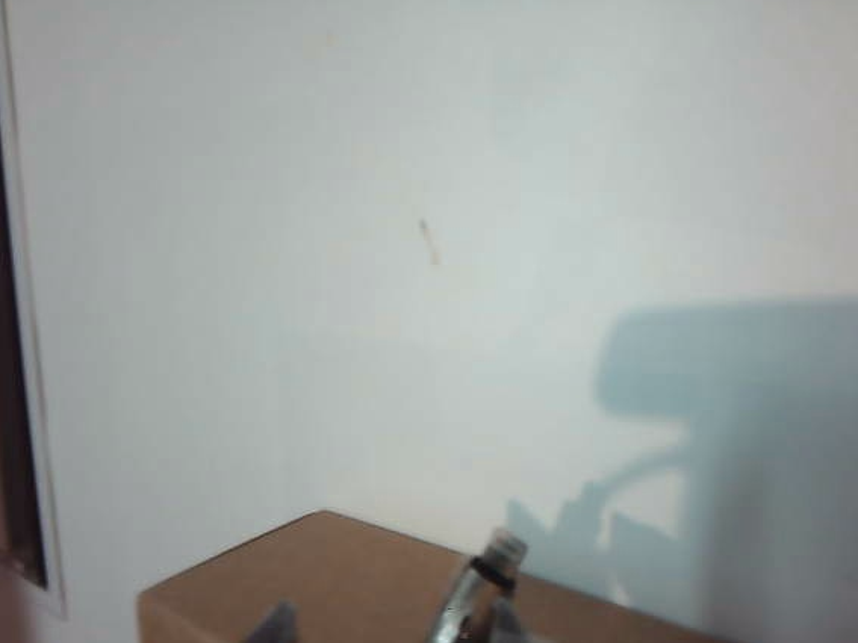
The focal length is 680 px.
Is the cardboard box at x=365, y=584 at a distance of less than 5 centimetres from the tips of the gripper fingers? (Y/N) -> N
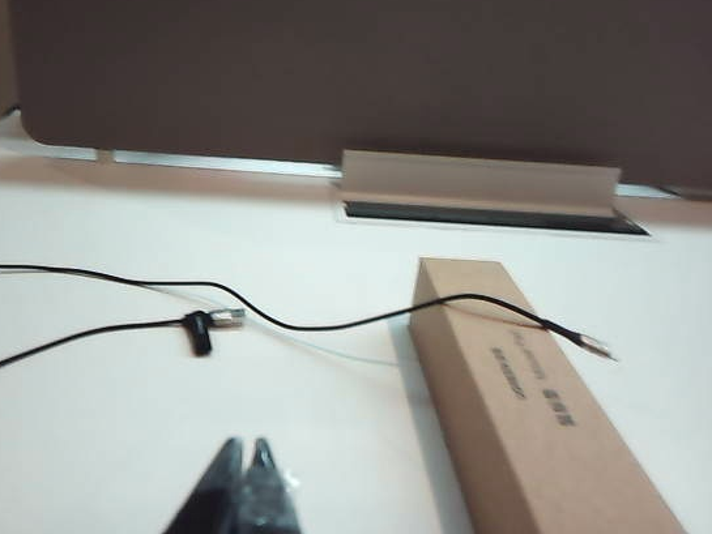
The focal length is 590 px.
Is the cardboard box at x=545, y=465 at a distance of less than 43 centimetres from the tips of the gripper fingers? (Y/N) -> Y
